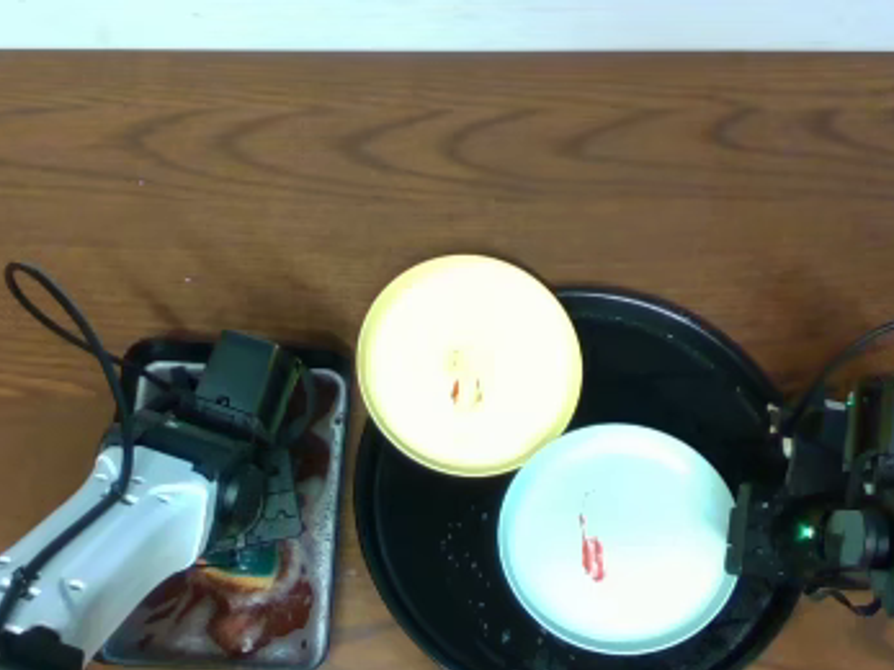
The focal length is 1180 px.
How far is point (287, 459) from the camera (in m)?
0.83
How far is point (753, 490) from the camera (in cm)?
79.7
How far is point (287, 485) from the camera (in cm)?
82.6
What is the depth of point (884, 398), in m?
0.70
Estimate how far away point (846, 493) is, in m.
0.76
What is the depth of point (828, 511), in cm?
75.6
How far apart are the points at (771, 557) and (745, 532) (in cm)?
2.6
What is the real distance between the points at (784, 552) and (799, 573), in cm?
2.0
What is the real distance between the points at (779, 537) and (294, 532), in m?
0.33
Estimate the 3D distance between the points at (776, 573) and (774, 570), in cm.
0.3
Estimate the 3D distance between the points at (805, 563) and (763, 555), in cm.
3.2
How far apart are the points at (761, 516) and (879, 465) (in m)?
0.12
